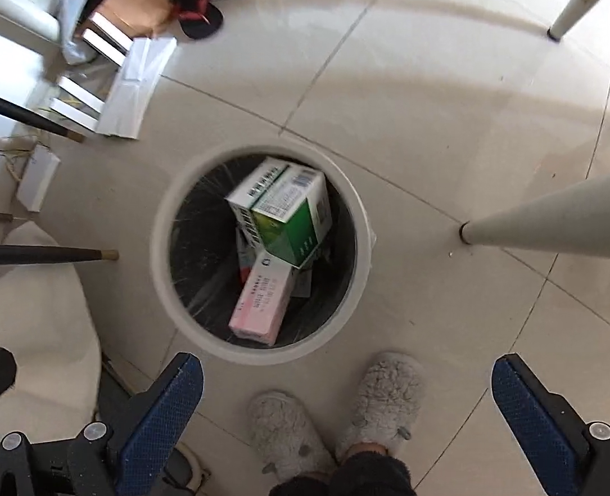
Which one is more distant from the lens: the pink box at (259, 300) or the white table leg at (602, 218)? Use a full sentence.
Answer:
Out of the pink box at (259, 300) and the white table leg at (602, 218), the one further from the camera is the pink box.
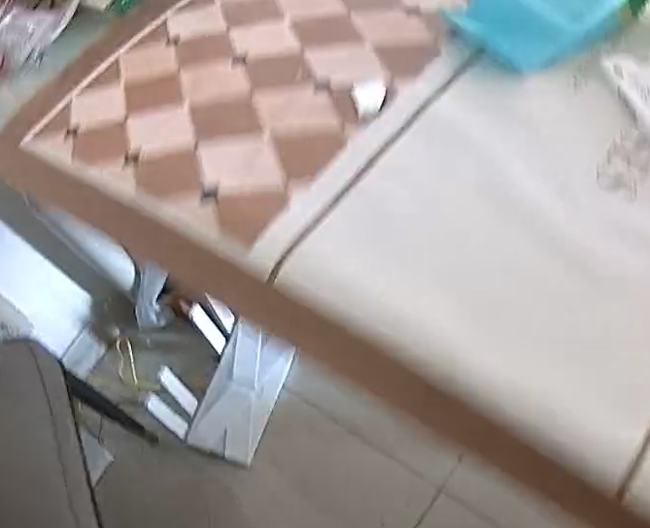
Which one is more distant from the lens: the grey chair at (10, 458) or the teal wrapper at (525, 15)? Use a full sentence.
Answer:
Out of the grey chair at (10, 458) and the teal wrapper at (525, 15), the one further from the camera is the grey chair.
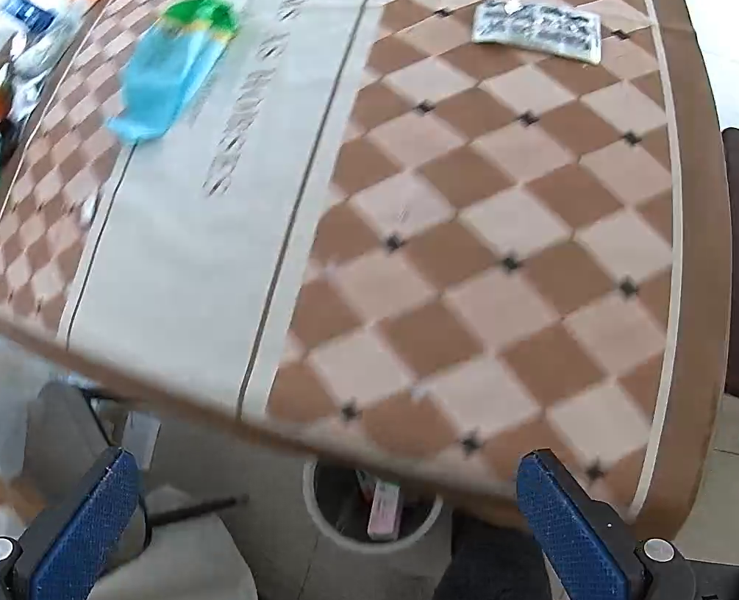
Which one is more distant from the lens: pixel (73, 134) or pixel (217, 377)? Use a full sentence.
Answer:
Out of pixel (73, 134) and pixel (217, 377), the one further from the camera is pixel (73, 134).
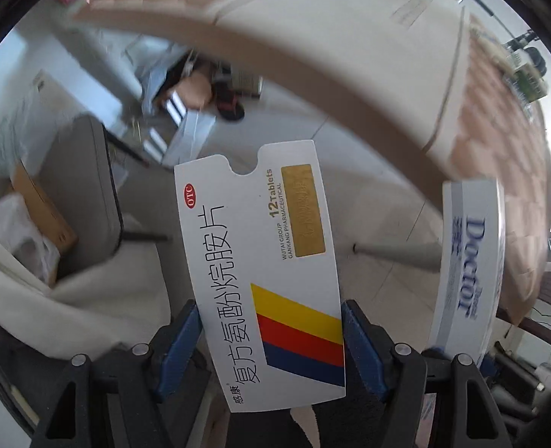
Which one is more distant from the lens: the tablet box at (265, 271) or the grey chair at (83, 195)? Use a full sentence.
Answer:
Out of the tablet box at (265, 271) and the grey chair at (83, 195), the one further from the camera is the grey chair.
